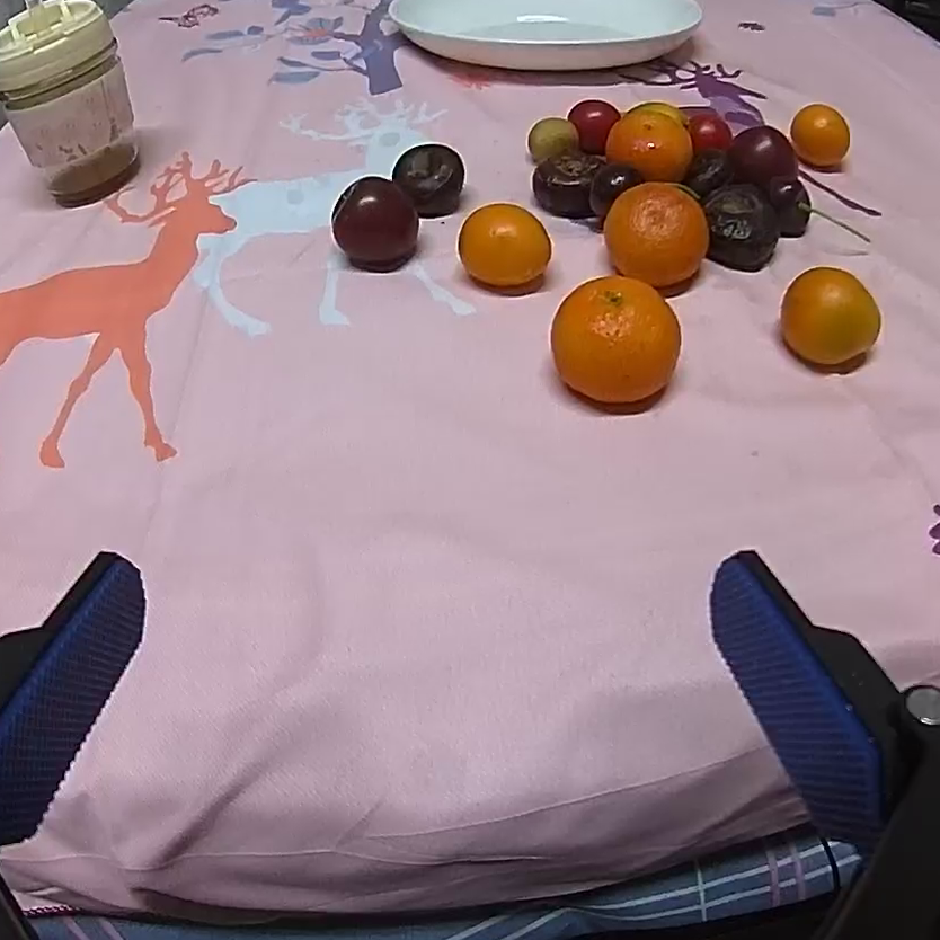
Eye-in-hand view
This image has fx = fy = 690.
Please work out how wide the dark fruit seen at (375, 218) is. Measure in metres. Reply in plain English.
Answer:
Just about 0.040 metres.
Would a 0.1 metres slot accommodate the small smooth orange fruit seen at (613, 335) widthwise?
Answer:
Yes
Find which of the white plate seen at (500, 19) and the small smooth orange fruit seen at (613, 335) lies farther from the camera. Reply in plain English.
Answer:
The white plate is the farther one.
